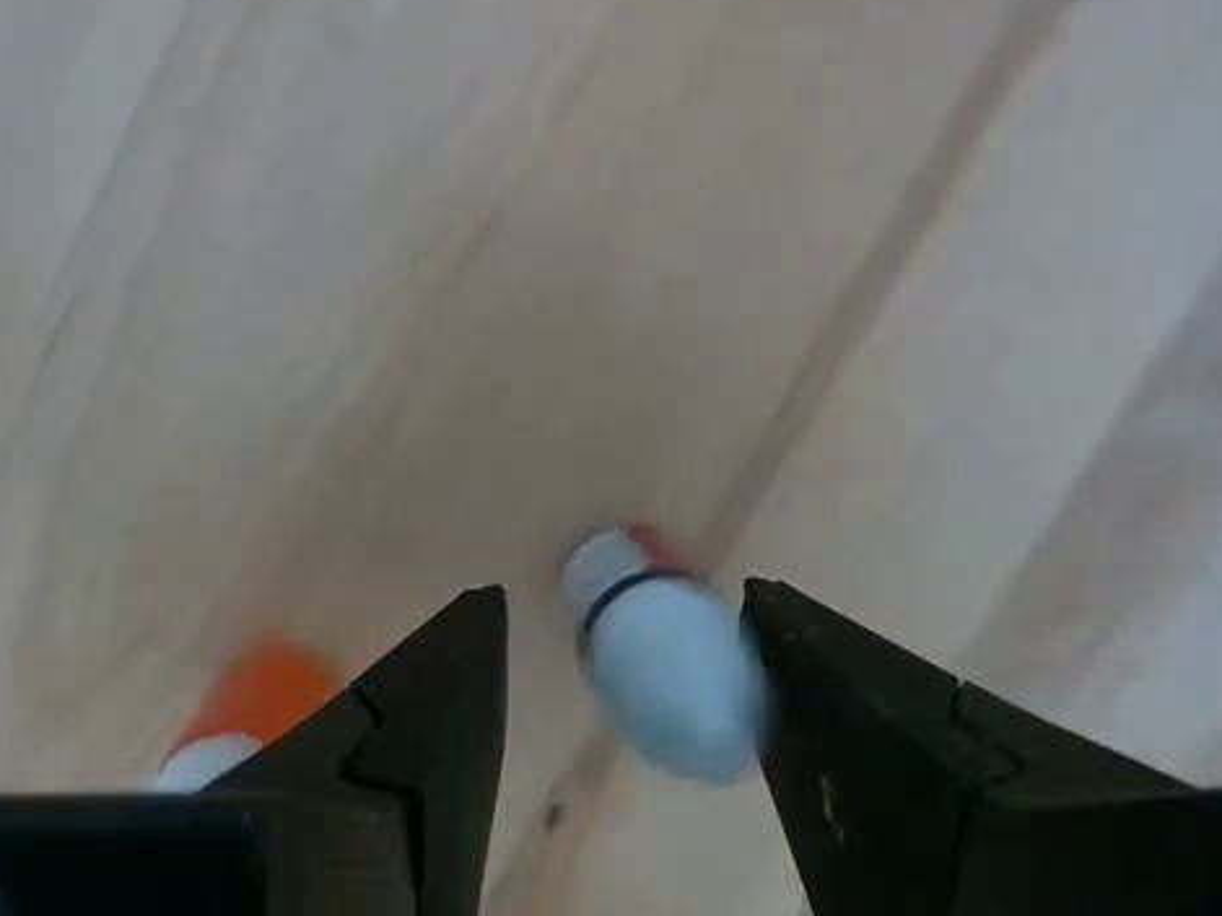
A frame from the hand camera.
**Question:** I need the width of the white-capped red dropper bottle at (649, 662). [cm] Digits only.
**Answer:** 1.9

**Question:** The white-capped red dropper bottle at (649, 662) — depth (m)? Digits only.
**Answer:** 0.095

